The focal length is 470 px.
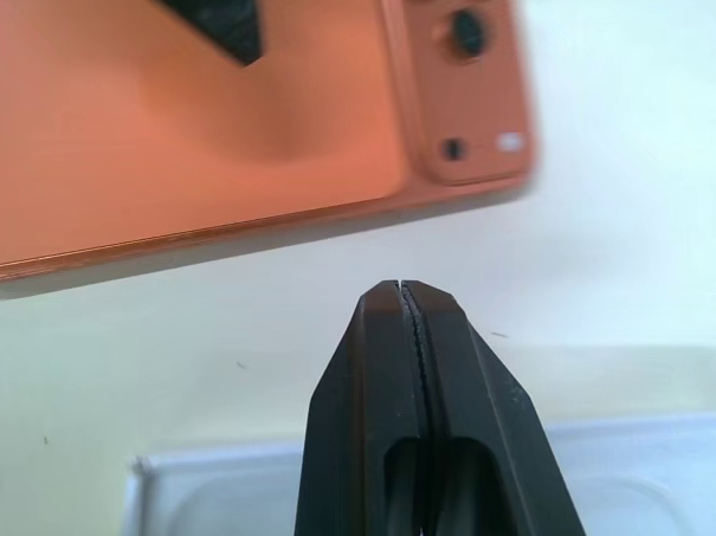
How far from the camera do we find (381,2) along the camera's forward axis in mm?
162

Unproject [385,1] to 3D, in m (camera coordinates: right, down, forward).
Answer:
(0.010, -0.094, 0.163)

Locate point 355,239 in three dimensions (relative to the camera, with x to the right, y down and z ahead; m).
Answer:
(-0.001, -0.009, 0.152)

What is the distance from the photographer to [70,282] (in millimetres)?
125

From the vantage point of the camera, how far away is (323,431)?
6.2 cm

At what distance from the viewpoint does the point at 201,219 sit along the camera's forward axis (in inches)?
5.31

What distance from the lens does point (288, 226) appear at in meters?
0.145

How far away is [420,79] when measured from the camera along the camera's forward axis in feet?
0.539

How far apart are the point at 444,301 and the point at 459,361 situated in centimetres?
1.5

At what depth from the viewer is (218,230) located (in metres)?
0.137

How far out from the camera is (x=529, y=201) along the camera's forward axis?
0.587 feet

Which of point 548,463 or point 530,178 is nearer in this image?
point 548,463

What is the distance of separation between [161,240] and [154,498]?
0.223ft

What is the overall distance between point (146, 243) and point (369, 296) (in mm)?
78

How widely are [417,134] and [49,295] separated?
0.122 m

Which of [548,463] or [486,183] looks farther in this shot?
[486,183]

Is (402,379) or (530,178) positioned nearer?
(402,379)

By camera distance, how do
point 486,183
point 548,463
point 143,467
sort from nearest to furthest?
point 548,463 < point 143,467 < point 486,183

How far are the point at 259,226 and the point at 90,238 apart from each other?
0.152ft

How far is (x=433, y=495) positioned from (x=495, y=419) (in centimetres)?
1.4

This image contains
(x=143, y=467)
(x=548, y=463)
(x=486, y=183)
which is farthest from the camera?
(x=486, y=183)

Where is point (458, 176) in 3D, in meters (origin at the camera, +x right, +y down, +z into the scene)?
(0.035, -0.032, 0.164)

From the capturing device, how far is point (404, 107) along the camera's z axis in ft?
0.527
